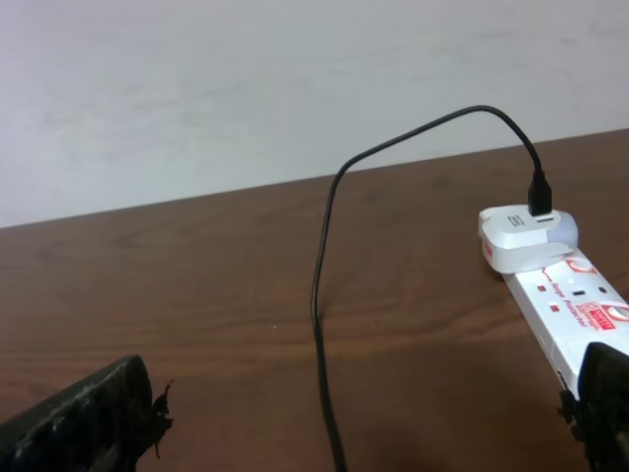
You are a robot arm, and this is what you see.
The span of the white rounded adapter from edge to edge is 7.1 cm.
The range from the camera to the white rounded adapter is 32.1 cm.
